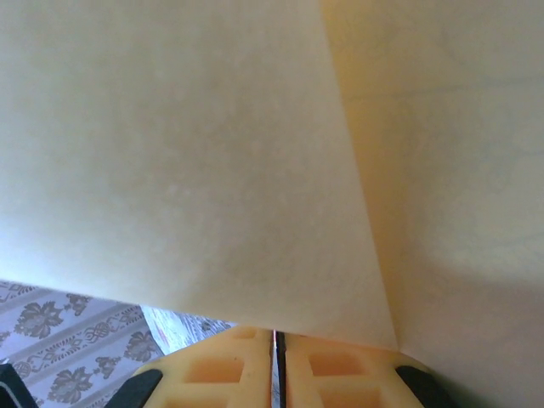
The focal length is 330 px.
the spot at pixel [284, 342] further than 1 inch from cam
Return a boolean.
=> true
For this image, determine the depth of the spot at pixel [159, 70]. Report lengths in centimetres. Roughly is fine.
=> The camera is 5 centimetres from the spot at pixel [159, 70].
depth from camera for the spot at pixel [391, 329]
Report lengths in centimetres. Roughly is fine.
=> Roughly 7 centimetres from the viewpoint.
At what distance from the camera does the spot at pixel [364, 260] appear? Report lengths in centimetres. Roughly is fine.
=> Estimated at 6 centimetres.
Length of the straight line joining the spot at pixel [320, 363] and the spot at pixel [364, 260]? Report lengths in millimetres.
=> Roughly 24 millimetres.
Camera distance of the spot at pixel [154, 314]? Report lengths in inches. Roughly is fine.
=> Roughly 17 inches.
